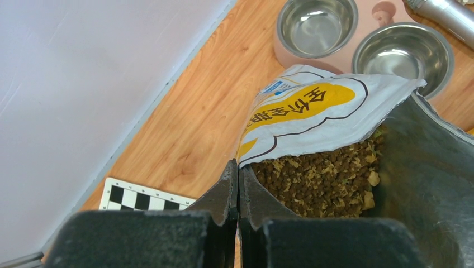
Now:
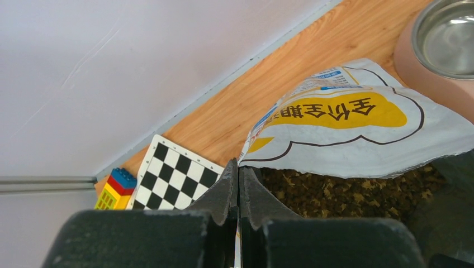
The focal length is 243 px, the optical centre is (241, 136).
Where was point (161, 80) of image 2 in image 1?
[83, 124]
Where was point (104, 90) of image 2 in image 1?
[24, 150]
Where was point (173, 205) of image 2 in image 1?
hidden
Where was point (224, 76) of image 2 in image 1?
[147, 105]
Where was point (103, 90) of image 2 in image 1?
[22, 151]
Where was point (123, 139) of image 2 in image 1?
[62, 197]
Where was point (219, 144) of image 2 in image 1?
[161, 168]
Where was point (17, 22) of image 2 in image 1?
out of view
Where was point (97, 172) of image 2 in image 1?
[43, 243]
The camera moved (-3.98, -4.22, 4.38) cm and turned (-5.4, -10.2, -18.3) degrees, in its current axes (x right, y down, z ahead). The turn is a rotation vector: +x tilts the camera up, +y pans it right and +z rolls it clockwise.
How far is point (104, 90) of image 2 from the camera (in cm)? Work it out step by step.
Match in image 1: (24, 150)
Lens distortion: small
Without the rotation = (24, 150) rotated by (5.4, 10.2, 18.3) degrees = (98, 72)
Disparity in y = 72 − 90 = -18 px
Pixels from centre = 72 − 136 = -64 px
Depth = (focal length × move down − pixels from centre × move ahead) / disparity = (243 × (-4.22) − (-64) × 4.38) / (-18) = (-1025.46 − (-280.32)) / (-18) = -745.14 / (-18) = 41.4 cm
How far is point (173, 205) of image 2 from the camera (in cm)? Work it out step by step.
Match in image 1: hidden, so can't triangulate
Depth ≈ 53.6 cm
